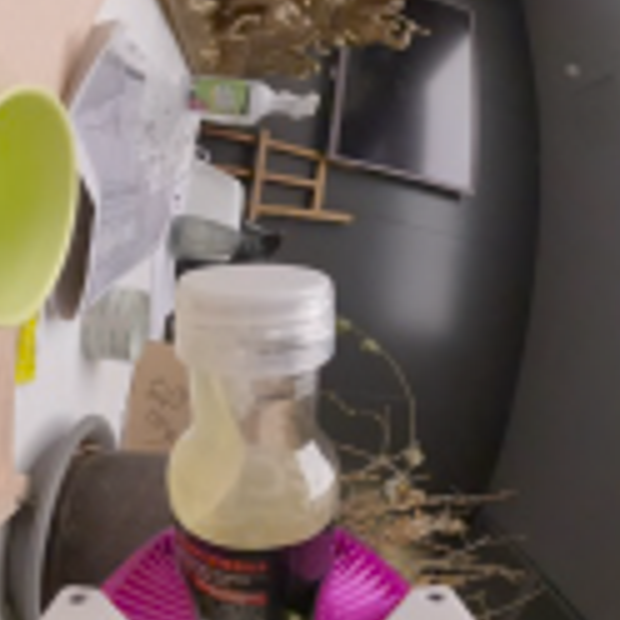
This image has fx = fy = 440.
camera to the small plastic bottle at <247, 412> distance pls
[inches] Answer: The depth of the small plastic bottle at <247, 412> is 3.6 in.
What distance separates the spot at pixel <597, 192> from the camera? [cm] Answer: The estimated depth of the spot at pixel <597, 192> from the camera is 205.4 cm.
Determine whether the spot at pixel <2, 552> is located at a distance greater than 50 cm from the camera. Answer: no
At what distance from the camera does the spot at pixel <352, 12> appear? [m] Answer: From the viewpoint of this photo, the spot at pixel <352, 12> is 0.619 m away.
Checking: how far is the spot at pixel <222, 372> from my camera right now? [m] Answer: Measured from the camera, the spot at pixel <222, 372> is 0.086 m away.
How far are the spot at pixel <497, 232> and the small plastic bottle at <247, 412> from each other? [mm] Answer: The small plastic bottle at <247, 412> lies at a distance from the spot at pixel <497, 232> of about 2854 mm.
